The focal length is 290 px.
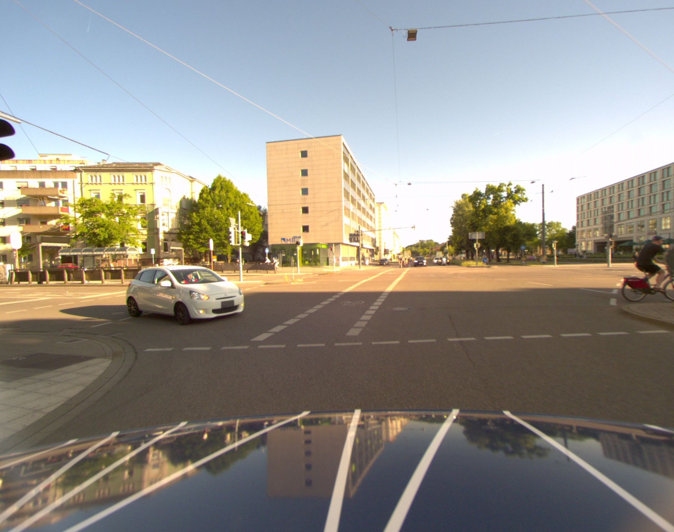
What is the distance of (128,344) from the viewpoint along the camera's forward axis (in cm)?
663

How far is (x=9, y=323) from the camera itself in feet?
30.9

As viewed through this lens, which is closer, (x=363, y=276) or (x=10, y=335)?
(x=10, y=335)

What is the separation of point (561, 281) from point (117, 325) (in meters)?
19.3

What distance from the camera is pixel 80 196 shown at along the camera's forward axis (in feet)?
157

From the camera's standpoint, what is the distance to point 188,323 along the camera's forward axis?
833cm

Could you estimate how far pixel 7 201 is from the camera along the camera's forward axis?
48262 millimetres

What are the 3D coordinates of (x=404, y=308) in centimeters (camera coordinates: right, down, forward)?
(219, 136, 900)

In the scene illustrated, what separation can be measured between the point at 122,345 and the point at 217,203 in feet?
144

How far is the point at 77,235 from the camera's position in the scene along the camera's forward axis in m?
43.0

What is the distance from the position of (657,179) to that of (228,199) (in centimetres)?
10173

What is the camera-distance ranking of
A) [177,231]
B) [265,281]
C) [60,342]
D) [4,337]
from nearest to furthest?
[60,342] → [4,337] → [265,281] → [177,231]

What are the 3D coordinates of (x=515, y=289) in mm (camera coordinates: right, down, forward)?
(7808, 1022, 12007)

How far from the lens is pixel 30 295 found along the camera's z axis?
52.9ft

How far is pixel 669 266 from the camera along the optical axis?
6208 mm

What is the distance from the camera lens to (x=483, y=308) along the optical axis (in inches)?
334

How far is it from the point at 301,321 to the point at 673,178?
10151 centimetres

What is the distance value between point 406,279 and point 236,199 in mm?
39402

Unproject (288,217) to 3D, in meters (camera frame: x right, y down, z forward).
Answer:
(-8.41, -8.71, 52.88)

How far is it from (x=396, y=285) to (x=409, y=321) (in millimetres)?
7851

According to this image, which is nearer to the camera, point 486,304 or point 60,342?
point 60,342

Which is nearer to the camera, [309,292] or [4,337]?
[4,337]

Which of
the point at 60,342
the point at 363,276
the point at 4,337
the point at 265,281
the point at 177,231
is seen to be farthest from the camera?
the point at 177,231
